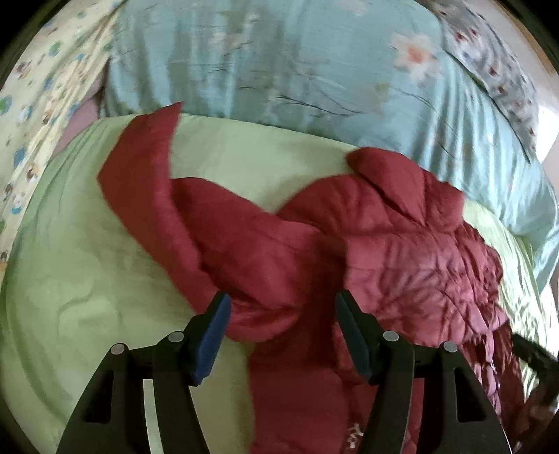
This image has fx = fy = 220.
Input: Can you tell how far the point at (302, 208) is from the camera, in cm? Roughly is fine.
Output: That's 24 cm.
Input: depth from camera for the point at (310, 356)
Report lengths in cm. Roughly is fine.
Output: I'd say 17 cm.
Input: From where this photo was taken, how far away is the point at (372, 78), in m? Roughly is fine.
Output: The point at (372, 78) sits about 0.29 m away.
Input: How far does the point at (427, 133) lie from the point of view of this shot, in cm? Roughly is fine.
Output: The camera is 31 cm from the point at (427, 133).
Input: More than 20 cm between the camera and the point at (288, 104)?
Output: Yes
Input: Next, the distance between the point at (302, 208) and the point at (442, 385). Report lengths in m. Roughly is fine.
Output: Around 0.22 m, point to point.
